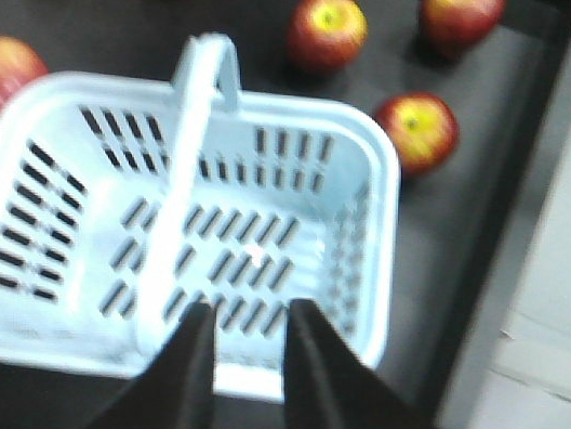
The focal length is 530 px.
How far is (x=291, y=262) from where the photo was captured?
473 millimetres

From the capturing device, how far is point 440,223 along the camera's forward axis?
0.49m

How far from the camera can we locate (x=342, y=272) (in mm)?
402

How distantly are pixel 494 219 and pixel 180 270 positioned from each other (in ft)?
0.88

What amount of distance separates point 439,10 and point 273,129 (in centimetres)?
21.9

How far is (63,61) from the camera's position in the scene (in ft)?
1.75

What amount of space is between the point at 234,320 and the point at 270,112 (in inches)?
7.41

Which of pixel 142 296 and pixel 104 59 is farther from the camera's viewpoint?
pixel 104 59

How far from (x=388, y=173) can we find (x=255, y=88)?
8.85 inches

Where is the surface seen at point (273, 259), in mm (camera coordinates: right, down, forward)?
(-11, 40, 474)

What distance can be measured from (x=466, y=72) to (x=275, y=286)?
0.29 m

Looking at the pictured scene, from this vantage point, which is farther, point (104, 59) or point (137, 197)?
point (104, 59)

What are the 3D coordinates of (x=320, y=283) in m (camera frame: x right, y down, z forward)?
(0.030, 0.059, 0.462)

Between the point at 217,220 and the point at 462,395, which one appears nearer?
the point at 462,395

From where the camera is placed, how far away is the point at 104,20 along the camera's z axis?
551 millimetres

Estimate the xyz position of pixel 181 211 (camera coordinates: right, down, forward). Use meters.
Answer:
(-0.048, -0.001, 0.242)

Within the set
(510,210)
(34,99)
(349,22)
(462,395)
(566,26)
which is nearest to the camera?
(34,99)

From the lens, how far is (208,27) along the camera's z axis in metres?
0.55

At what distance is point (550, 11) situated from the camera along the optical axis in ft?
1.82

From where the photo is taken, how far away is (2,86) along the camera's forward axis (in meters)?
0.44

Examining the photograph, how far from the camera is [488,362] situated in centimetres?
40.1

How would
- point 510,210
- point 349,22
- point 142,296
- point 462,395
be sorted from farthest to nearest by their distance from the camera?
point 349,22 > point 510,210 > point 462,395 > point 142,296

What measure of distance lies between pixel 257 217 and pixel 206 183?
0.06 m
